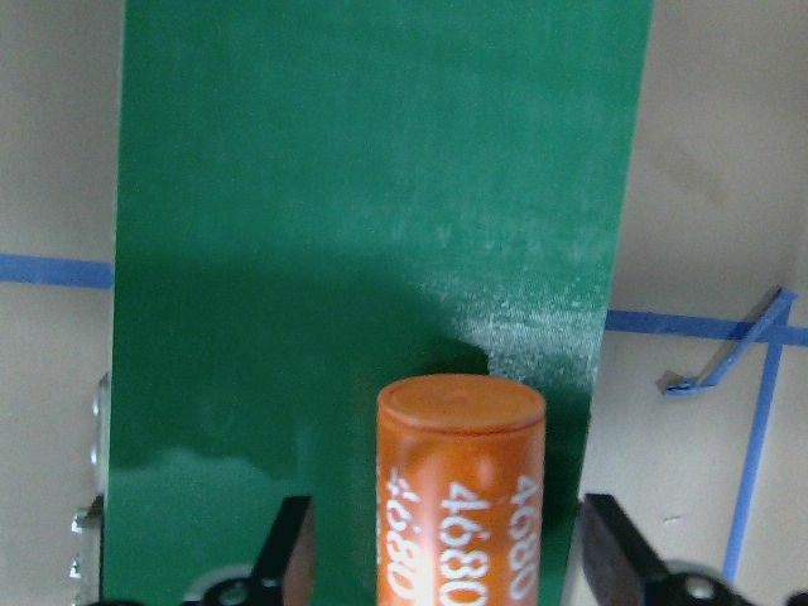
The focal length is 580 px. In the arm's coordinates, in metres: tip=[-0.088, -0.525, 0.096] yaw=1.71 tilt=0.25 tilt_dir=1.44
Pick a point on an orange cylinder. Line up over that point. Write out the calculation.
Orange cylinder: at (461, 436)
Going straight down, the gripper lands at: (452, 515)
Gap right in the picture ≈ -0.002 m
Gap up in the picture ≈ 0.029 m
Picture right, in the arm's axes = (cos(yaw), sin(yaw)) = (cos(1.71), sin(1.71)) = (-0.139, 0.990)
Picture up, in the arm's axes = (-sin(yaw), cos(yaw)) = (-0.990, -0.139)
Move = gap right · picture right + gap up · picture up = -0.002 · (-0.139, 0.990) + 0.029 · (-0.990, -0.139) = (-0.028, -0.006) m
New position = tip + move = (-0.088, -0.525) + (-0.028, -0.006) = (-0.116, -0.531) m
Distance to move = √((-0.028)² + (-0.006)²) = 0.029 m
Already lined up (within 0.02 m)? 0.029 ≥ 0.02, so no
